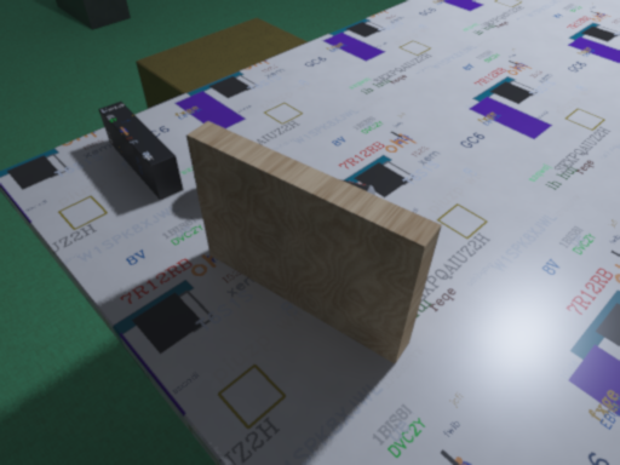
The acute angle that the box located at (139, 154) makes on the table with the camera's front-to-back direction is 39°.
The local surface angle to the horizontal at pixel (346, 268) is 90°.
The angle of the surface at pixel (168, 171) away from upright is 0°.
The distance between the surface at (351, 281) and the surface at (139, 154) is 31.6 centimeters.
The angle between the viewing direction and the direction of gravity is 45°.
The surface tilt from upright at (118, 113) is 90°.
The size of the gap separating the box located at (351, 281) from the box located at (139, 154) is 10.6 centimeters.
